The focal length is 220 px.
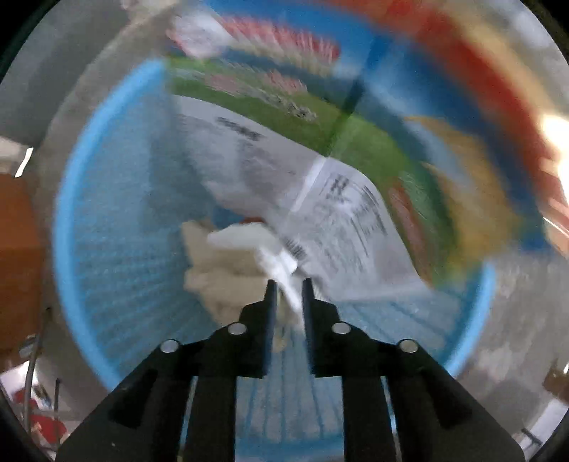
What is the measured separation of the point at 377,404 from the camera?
4.1 cm

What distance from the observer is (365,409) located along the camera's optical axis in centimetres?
4.0

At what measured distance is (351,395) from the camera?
0.148 ft

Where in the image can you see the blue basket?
(89, 249)

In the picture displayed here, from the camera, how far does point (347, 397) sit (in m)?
0.045

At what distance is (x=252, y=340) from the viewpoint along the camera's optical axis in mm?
72

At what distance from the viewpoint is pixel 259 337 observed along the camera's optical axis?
7.3cm

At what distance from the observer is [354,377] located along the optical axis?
51 millimetres

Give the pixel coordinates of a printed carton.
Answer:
[341,213]

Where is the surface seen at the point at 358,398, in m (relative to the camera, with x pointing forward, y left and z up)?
(0.043, -0.018, -0.043)

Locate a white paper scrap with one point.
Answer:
[274,259]

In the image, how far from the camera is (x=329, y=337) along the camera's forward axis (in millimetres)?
72
